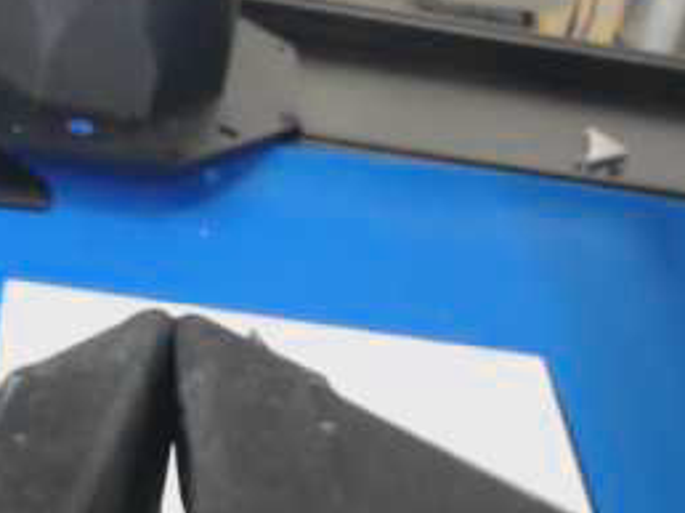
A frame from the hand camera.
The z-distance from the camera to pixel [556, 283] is 0.78 m.
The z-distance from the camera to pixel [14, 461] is 0.10 m.
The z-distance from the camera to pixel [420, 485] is 0.09 m.
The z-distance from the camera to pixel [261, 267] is 0.73 m.
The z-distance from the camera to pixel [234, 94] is 0.83 m.
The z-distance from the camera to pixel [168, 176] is 0.79 m.
